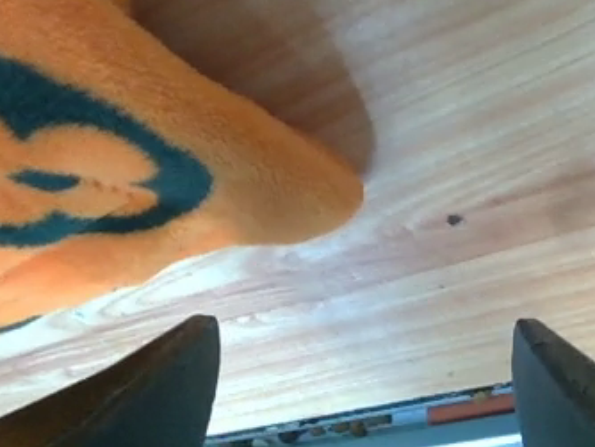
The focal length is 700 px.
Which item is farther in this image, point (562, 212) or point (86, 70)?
point (562, 212)

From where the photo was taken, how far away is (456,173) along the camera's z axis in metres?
0.15

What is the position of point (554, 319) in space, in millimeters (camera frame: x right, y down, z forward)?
(69, 26, 178)

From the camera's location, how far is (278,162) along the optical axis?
5.12 inches

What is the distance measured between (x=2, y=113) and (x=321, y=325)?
0.11m

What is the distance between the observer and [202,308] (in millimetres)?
201

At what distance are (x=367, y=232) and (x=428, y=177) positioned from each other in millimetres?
24

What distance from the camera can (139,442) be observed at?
0.11m

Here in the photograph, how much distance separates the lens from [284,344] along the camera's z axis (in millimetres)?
209

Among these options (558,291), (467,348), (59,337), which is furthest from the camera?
(59,337)

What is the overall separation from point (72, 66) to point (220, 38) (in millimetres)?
31

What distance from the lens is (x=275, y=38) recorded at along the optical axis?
5.17 inches

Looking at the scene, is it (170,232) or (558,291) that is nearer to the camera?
(170,232)

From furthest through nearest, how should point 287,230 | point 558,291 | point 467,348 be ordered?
point 467,348, point 558,291, point 287,230

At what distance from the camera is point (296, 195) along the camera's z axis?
0.446ft

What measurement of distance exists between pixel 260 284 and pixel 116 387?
8.3cm

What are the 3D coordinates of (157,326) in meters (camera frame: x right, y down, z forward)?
(-0.041, 0.031, 0.212)

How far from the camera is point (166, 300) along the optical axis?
0.659 ft

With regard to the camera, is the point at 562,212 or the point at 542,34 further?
the point at 562,212

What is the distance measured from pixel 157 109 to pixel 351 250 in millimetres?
69

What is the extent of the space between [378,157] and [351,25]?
0.03 meters

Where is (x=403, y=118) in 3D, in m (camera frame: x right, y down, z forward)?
(0.021, -0.021, 0.139)

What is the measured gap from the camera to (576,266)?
0.16 m
